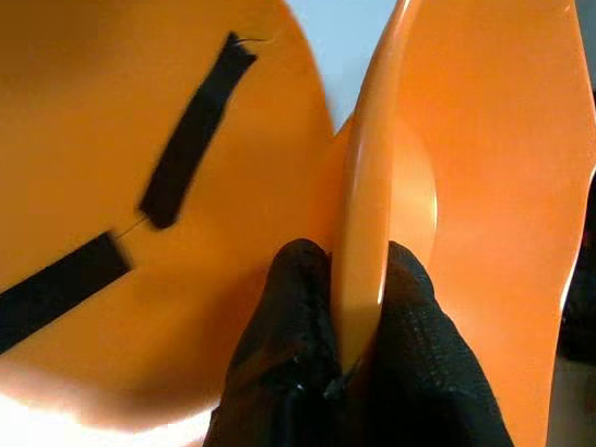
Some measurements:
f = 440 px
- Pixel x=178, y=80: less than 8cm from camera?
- No
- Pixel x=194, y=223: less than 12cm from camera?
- No
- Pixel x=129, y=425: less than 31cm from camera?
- Yes
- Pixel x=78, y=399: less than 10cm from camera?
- No
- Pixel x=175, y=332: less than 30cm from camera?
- Yes
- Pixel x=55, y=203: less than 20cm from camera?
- Yes
